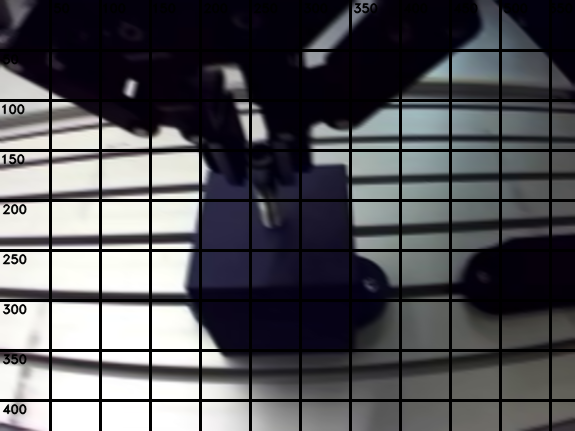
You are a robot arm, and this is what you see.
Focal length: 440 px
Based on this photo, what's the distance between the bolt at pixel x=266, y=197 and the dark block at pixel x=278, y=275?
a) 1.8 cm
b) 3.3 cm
b)

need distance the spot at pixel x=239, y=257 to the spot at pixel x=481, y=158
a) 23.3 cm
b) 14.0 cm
a)

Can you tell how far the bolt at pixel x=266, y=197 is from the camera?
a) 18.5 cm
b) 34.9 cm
a)

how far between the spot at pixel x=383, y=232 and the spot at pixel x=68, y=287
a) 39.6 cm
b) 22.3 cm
b)

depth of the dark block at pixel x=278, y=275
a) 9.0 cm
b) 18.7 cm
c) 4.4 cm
b)

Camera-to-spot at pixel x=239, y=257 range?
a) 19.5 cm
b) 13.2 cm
a)

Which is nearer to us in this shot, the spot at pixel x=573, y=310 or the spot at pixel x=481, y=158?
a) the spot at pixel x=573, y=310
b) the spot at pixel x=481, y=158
a)

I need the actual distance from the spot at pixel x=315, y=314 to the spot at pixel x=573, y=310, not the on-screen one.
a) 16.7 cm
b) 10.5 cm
a)

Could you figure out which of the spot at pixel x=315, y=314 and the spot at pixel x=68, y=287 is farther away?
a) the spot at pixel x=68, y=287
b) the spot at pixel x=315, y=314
a)

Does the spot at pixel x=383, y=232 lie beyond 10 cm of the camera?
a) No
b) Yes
b)

